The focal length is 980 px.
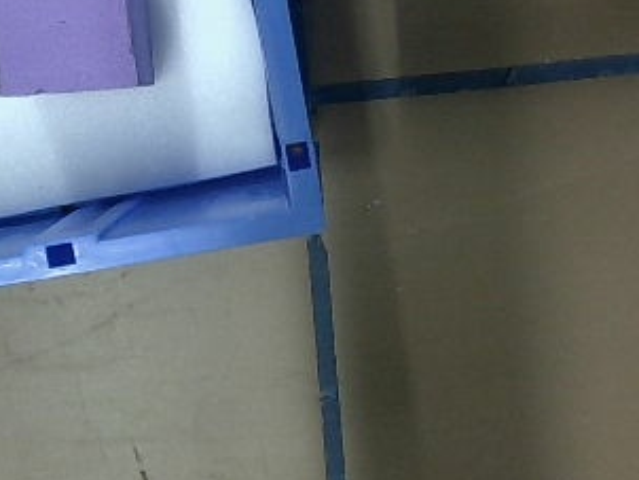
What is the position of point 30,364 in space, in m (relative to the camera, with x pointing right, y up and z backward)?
(-0.157, -0.068, -0.523)

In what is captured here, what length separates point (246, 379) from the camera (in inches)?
20.81

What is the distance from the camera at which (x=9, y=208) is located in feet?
1.54

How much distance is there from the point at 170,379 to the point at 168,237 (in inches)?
6.66

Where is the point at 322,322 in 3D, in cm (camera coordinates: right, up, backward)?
(0.1, -4.4, -52.6)

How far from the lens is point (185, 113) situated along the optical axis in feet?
1.56

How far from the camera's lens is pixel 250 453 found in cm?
53.4

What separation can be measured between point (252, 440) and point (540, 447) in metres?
0.15

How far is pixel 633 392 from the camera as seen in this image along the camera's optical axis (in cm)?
53.8

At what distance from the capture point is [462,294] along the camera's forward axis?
528mm

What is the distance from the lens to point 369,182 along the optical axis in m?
0.52

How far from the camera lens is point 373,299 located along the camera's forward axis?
0.53 m

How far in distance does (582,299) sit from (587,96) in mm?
107

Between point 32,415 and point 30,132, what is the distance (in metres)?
0.16

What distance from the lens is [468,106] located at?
515mm

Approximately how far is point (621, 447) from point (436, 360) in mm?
109

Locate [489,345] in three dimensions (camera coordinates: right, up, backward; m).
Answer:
(0.090, -0.056, -0.532)
